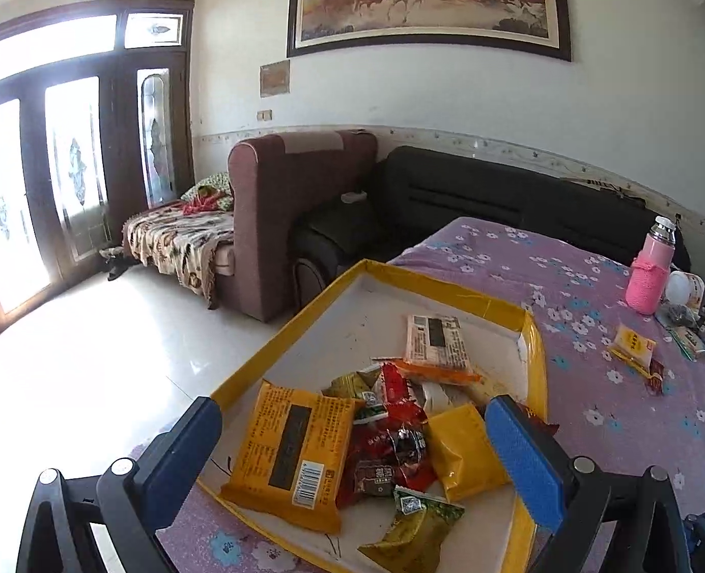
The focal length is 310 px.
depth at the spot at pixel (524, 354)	0.31 m
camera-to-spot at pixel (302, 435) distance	0.19 m
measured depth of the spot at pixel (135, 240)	1.97 m
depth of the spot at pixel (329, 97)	1.91 m
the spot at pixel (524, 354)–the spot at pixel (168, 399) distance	1.31 m
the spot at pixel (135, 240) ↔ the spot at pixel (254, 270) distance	1.35 m
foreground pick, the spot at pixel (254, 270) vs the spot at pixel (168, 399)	The spot at pixel (168, 399)
